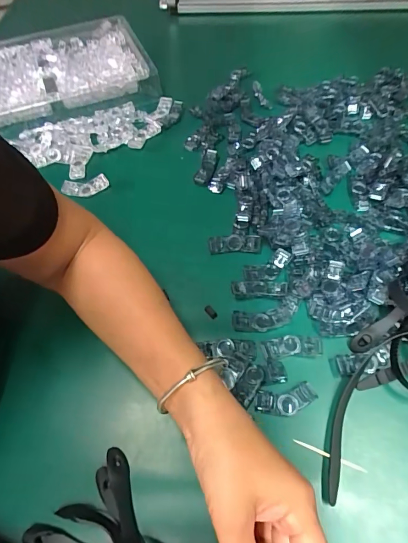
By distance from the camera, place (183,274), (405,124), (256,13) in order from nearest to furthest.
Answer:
1. (183,274)
2. (405,124)
3. (256,13)

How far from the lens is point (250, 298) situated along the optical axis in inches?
15.22

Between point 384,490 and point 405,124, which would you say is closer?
point 384,490

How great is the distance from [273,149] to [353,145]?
0.116 meters

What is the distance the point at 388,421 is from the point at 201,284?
22.2cm

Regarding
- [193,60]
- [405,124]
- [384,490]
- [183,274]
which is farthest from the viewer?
[193,60]

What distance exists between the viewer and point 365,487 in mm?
298

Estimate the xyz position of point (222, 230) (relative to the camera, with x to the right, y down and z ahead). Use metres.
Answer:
(0.022, -0.049, 0.431)

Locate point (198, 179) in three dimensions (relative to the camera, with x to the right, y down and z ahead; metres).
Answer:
(-0.007, -0.123, 0.479)

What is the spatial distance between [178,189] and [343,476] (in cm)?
36.5

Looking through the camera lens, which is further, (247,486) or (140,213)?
(140,213)

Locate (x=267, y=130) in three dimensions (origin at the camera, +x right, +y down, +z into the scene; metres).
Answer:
(0.087, -0.195, 0.495)

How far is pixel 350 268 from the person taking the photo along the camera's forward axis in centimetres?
39.7

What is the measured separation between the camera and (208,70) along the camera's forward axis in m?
0.882

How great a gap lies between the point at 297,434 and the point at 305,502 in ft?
0.349

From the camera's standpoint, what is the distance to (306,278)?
38.7 cm

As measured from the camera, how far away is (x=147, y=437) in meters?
0.332

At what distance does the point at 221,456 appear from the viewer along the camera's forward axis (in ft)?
0.734

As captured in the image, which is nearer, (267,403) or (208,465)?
(208,465)

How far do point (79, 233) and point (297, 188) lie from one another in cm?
28.5

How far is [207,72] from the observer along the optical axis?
888 mm

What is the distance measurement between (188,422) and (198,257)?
21.5 cm

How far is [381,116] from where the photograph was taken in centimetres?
52.9
